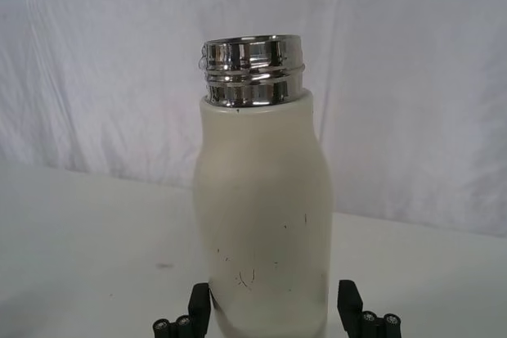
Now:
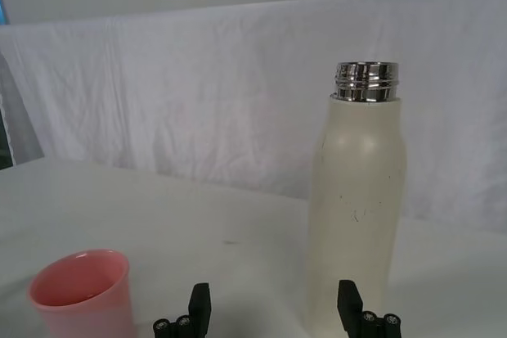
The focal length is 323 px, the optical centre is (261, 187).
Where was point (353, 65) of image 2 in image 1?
[223, 44]
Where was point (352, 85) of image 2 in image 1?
[227, 79]
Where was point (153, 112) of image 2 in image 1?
[96, 104]
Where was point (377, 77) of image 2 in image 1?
[265, 63]
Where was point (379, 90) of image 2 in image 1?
[271, 84]
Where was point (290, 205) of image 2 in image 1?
hidden
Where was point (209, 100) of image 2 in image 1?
[154, 87]
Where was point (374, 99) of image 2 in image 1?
[266, 100]
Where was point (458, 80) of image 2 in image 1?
[440, 50]
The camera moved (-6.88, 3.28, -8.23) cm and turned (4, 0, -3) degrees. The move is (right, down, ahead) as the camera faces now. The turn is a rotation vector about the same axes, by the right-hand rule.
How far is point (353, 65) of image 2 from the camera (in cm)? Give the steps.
Match in image 1: (223, 44)
Lens distortion: small
Without the rotation = (223, 44) rotated by (-4, 0, 3) degrees = (231, 68)
Shift in x = 231 - 353 = -122 px
Pixels from centre = 231 - 261 = -30 px
Depth = (focal length × move right - pixels from centre × move ahead) / shift = (323 × (-6.88) - (-30) × (-8.23)) / (-122) = (-2222.24 - 246.9) / (-122) = -2469.14 / (-122) = 20.2 cm
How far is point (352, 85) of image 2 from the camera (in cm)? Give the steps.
Match in image 1: (227, 79)
Lens distortion: small
Without the rotation = (227, 79) rotated by (-4, 0, 3) degrees = (233, 102)
Shift in x = 233 - 352 = -119 px
Pixels from centre = 233 - 261 = -28 px
Depth = (focal length × move right - pixels from centre × move ahead) / shift = (323 × (-6.88) - (-28) × (-8.23)) / (-119) = (-2222.24 - 230.44) / (-119) = -2452.68 / (-119) = 20.6 cm
